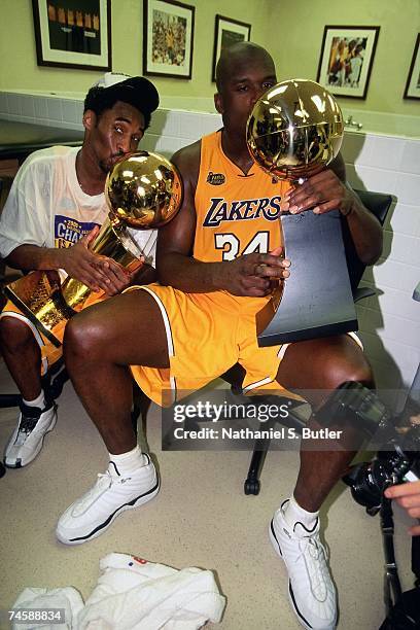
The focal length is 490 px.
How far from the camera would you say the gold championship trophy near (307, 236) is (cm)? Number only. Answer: 113.5
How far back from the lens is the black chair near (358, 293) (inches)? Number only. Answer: 52.9
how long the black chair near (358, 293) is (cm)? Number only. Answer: 95.5
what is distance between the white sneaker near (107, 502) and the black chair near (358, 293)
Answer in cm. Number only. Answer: 90.0
